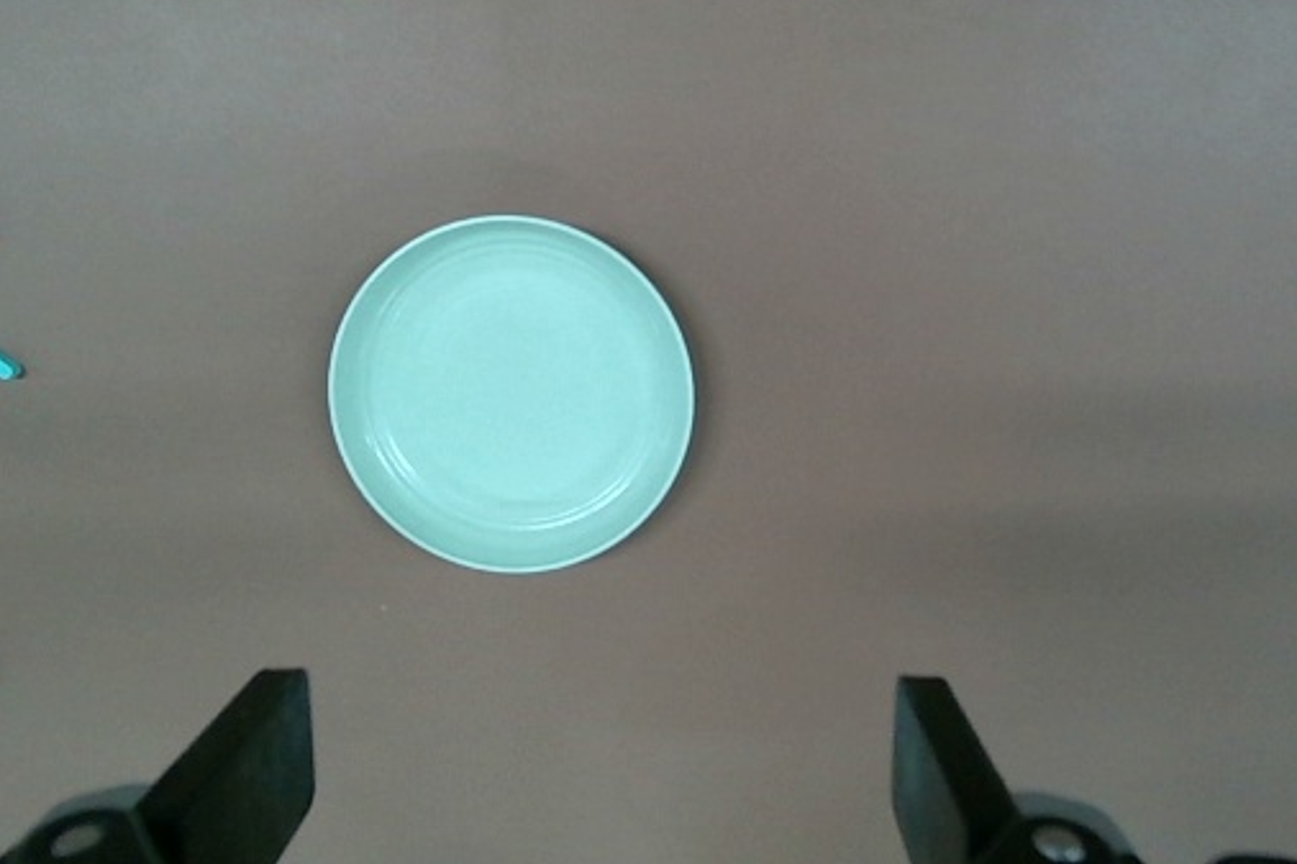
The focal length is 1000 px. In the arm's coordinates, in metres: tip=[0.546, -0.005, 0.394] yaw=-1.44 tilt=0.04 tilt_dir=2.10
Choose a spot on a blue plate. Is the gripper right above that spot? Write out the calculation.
Blue plate: pixel (508, 360)
Going straight down, the gripper lands at: (677, 356)
Error right in the image ≈ -0.094 m
Error up in the image ≈ -0.004 m
Image right, in the arm's axes = (cos(yaw), sin(yaw)) = (cos(-1.44), sin(-1.44)) = (0.130, -0.991)
Image up, in the arm's axes = (-sin(yaw), cos(yaw)) = (0.991, 0.130)
Move = error right * image right + error up * image up = -0.094 * (0.130, -0.991) + (-0.004) * (0.991, 0.130) = (-0.016, 0.093) m
Goal = tip + move = (0.546, -0.005) + (-0.016, 0.093) = (0.530, 0.088) m
Distance to move = sqrt((-0.016)^2 + 0.093^2) = 0.094 m
Lined up (within 0.02 m)? 0.094 >= 0.02, so no
